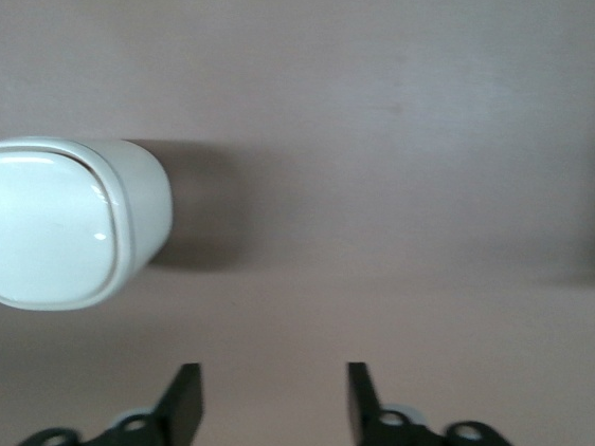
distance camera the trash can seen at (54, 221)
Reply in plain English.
About 297 millimetres.
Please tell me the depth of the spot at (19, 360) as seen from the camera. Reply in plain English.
Depth: 478 millimetres.
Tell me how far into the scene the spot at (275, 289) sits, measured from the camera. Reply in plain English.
Somewhere near 450 millimetres.
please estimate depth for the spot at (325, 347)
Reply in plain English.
About 464 millimetres.
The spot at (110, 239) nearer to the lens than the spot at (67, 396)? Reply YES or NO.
YES
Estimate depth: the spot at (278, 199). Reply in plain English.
Its depth is about 427 millimetres.
